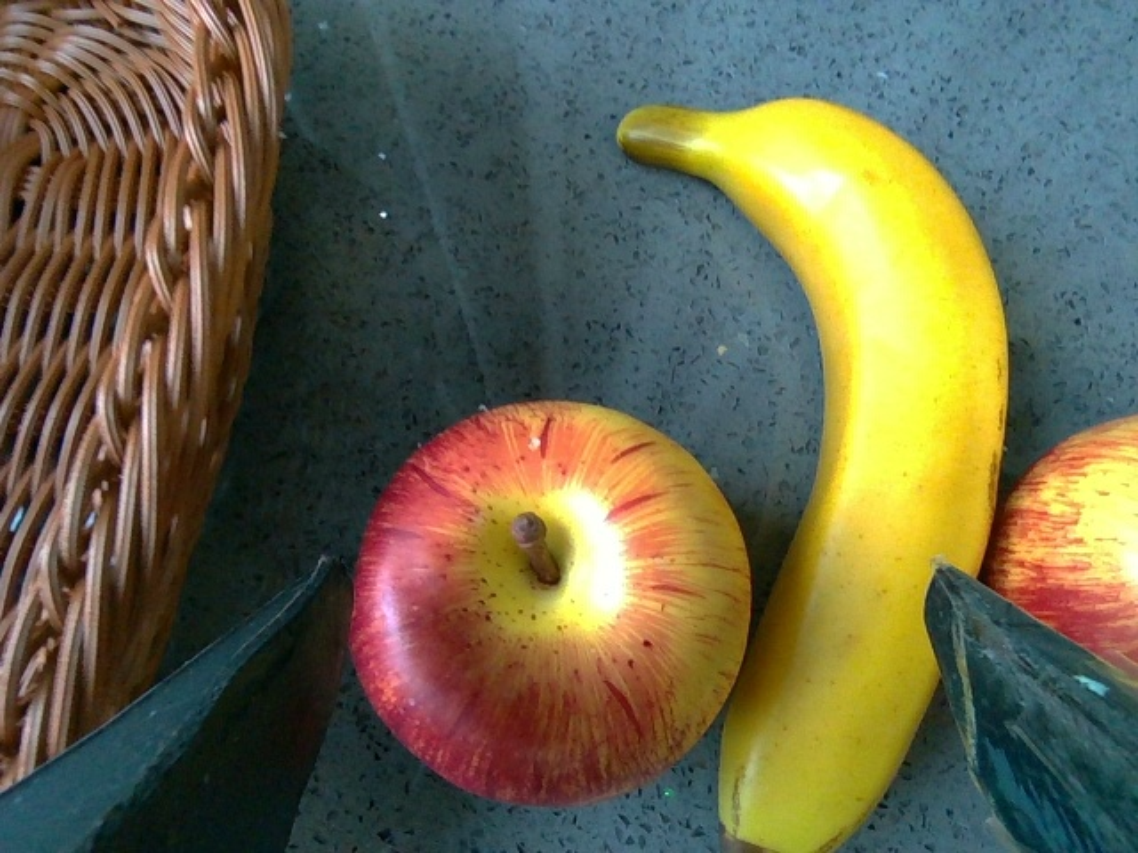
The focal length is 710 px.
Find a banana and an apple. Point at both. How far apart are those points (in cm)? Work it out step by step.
Banana: at (879, 240), depth ≈ 16.3 cm
Apple: at (552, 617), depth ≈ 11.6 cm
Difference in the image plane ≈ 10.5 cm
Depth difference = 16.3 − 11.6 = 4.7 cm
Total distance = √(difference in the image plane² + depth difference²) = √(10.5² + 4.7²) = 11.5 cm
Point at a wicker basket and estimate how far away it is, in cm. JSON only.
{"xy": [139, 107], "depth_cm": 20.2}
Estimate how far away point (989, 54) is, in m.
0.219
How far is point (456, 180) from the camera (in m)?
0.211
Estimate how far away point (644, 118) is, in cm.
20.0
